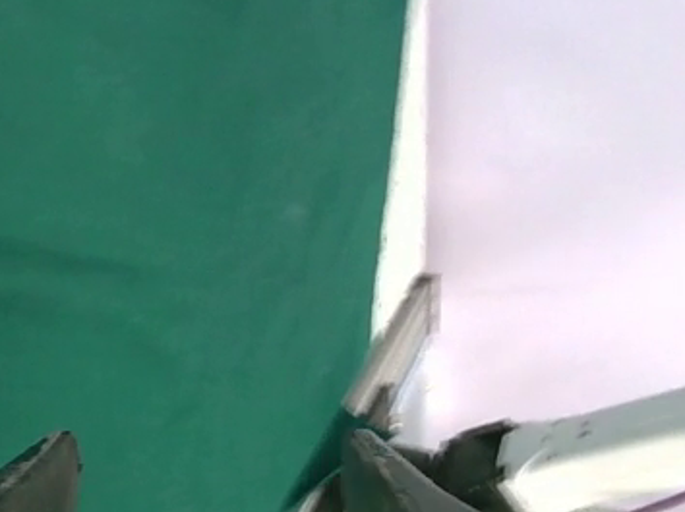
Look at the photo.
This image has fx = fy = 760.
Q1. Left of the end effector or right of it, where's the cloth @ column 74, row 201?
A1. Left

Q2. How far away does the cloth @ column 74, row 201 sit from the point where this was shot?
A2. 277 millimeters

